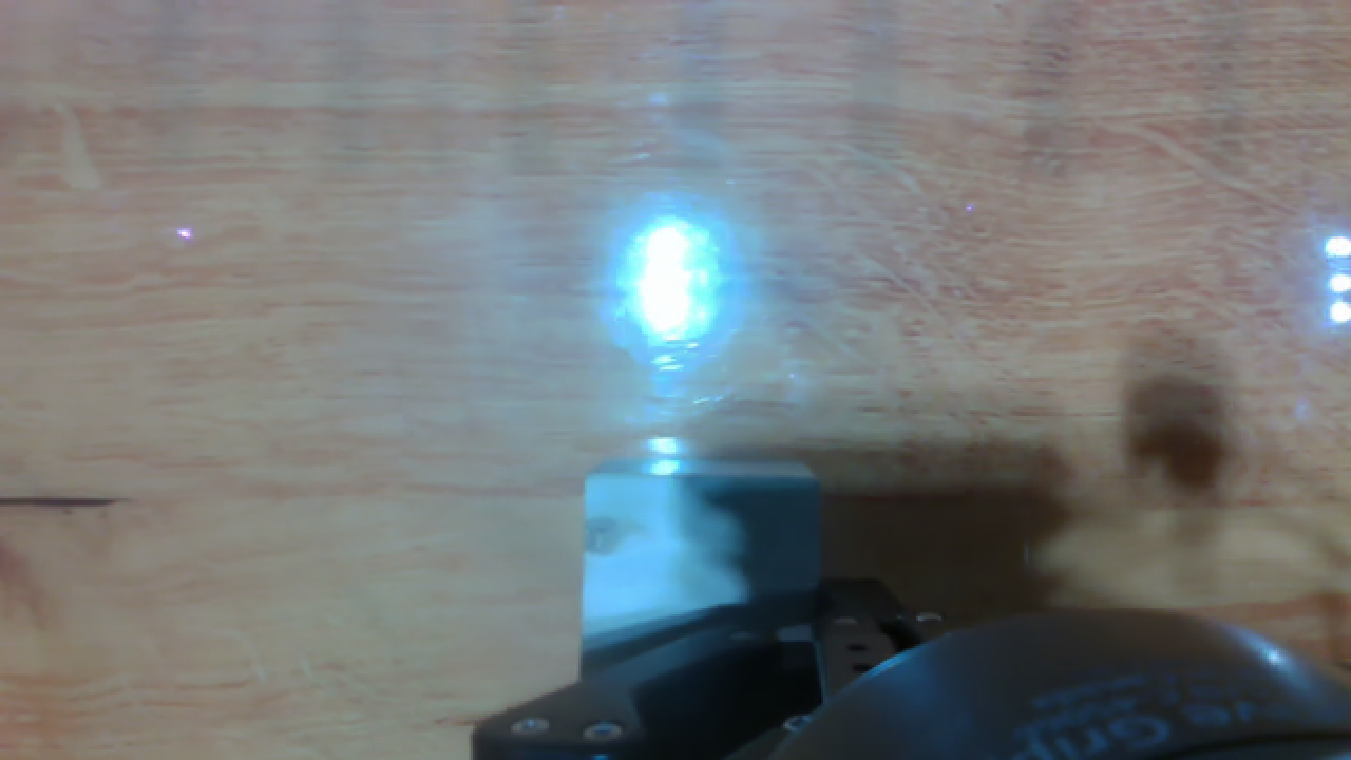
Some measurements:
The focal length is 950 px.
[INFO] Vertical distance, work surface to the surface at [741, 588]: 8.1 centimeters
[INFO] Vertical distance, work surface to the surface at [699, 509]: 8.0 centimeters
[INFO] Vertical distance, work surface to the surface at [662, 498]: 8.0 centimeters
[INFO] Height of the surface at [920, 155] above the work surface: 0.0 centimeters
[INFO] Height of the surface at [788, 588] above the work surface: 8.0 centimeters
